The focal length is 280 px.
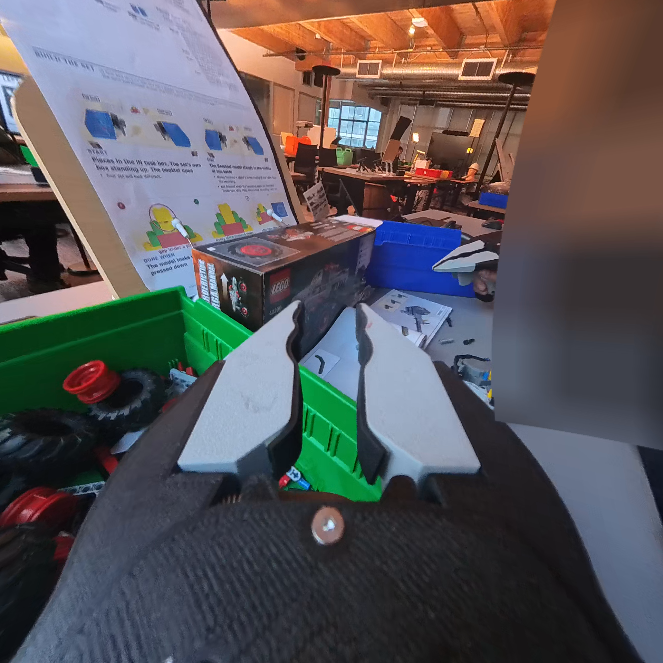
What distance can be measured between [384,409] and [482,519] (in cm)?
3.1

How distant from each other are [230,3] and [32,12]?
6.459m

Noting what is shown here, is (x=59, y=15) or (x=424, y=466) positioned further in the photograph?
(x=59, y=15)

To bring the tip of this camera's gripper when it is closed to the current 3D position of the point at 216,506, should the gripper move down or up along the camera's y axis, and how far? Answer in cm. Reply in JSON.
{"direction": "down", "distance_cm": 5.1}

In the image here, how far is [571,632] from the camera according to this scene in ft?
0.128

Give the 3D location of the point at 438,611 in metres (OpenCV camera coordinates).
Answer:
(0.016, 0.041, 0.041)

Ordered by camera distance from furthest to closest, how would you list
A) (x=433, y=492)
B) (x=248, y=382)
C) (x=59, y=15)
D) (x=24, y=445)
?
(x=59, y=15), (x=24, y=445), (x=248, y=382), (x=433, y=492)

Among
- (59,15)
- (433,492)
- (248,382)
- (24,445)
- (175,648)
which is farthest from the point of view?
(59,15)

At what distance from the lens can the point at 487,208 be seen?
8.214ft

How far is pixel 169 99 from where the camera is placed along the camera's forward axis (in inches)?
12.94

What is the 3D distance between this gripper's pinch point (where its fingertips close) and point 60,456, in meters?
0.210

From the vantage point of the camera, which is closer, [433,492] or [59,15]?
[433,492]

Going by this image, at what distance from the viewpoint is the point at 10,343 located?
0.656 ft

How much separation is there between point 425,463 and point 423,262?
55.7 cm

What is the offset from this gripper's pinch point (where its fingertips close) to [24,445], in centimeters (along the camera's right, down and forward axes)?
(-19.5, 8.7, 2.5)

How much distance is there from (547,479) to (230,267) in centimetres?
25.4

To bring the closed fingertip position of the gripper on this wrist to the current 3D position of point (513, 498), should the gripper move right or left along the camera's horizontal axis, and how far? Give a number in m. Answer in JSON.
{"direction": "right", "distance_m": 0.038}

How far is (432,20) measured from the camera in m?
4.434

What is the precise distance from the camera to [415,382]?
0.281 feet

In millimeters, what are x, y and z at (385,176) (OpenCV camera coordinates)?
(636, -1828, 3275)

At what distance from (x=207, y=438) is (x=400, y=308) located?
49.2cm

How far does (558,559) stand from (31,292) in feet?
8.250

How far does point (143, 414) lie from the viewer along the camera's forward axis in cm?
23.5

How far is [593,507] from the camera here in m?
0.246

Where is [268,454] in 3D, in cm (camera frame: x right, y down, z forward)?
(-1.5, 3.0, 6.8)

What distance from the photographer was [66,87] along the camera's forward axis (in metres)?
0.249

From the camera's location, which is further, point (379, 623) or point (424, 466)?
point (424, 466)
